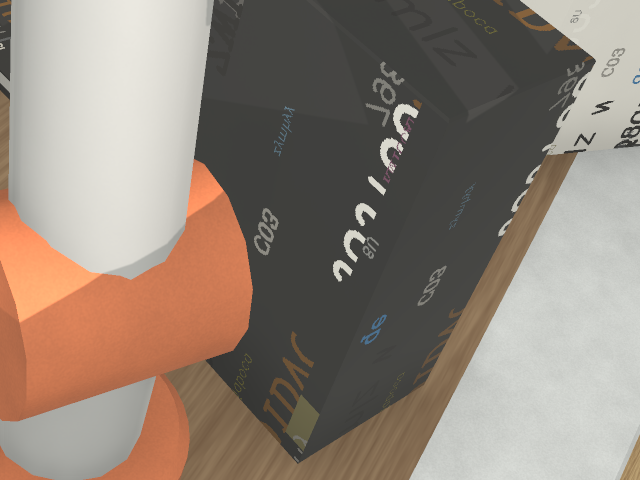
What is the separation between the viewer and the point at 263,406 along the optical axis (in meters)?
0.41

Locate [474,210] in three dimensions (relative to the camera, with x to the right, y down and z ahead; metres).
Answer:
(0.047, -0.009, 0.355)

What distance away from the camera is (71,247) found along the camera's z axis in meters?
0.28

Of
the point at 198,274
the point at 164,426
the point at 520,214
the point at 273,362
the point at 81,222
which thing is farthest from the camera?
the point at 520,214

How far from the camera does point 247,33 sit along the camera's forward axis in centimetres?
34.5

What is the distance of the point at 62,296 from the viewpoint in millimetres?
275

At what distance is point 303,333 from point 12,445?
9.8 cm

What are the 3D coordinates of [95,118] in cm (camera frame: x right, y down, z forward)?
(-4.9, -2.7, 25.4)

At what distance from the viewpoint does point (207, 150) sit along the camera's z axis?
0.38m

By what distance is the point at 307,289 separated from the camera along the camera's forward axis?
36.6 cm

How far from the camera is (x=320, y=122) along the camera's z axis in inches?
13.17

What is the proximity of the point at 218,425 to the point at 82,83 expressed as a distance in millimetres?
188

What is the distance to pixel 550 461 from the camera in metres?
0.44

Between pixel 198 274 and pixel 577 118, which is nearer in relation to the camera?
pixel 198 274

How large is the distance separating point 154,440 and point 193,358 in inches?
2.17

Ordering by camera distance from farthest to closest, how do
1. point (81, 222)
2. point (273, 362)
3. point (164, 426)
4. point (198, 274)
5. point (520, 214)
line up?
point (520, 214)
point (273, 362)
point (164, 426)
point (198, 274)
point (81, 222)

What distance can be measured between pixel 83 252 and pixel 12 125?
0.111 feet

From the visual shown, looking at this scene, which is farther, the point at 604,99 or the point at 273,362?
the point at 604,99

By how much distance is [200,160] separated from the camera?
0.39 metres

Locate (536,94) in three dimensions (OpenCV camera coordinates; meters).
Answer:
(0.061, -0.041, 0.326)

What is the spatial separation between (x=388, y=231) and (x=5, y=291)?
0.11 meters

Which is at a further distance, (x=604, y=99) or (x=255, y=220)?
(x=604, y=99)

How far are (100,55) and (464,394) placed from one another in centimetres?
25.1
